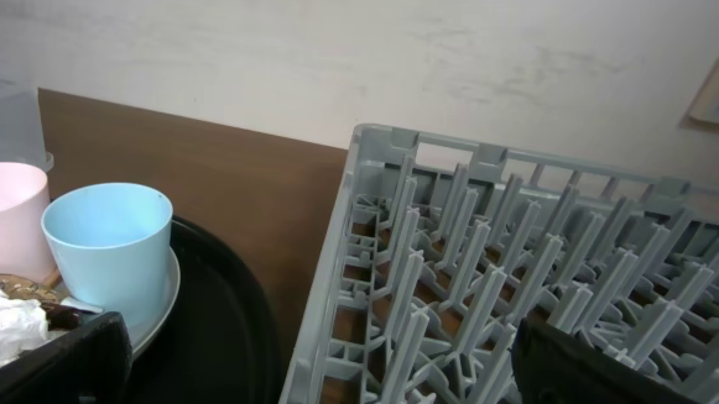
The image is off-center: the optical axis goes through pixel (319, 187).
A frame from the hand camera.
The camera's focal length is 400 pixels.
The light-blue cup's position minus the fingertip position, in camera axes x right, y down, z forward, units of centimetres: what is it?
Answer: -15.6, -1.0, 19.8
